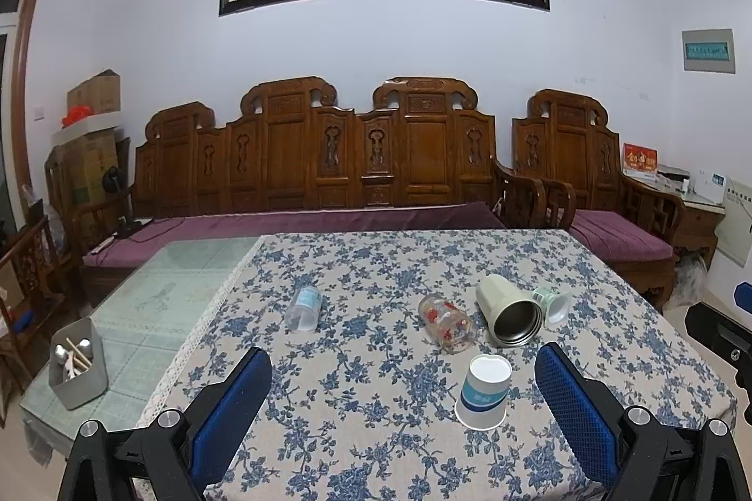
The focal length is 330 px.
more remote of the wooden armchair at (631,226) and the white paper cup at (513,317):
the wooden armchair
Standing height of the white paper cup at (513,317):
90 millimeters
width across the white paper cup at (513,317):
87 millimeters
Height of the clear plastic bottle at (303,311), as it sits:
55 millimeters
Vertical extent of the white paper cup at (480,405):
85 millimeters
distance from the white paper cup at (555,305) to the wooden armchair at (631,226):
1184 millimeters
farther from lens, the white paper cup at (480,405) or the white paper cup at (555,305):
the white paper cup at (555,305)
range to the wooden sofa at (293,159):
1546 millimeters
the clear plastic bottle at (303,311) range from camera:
542 millimeters
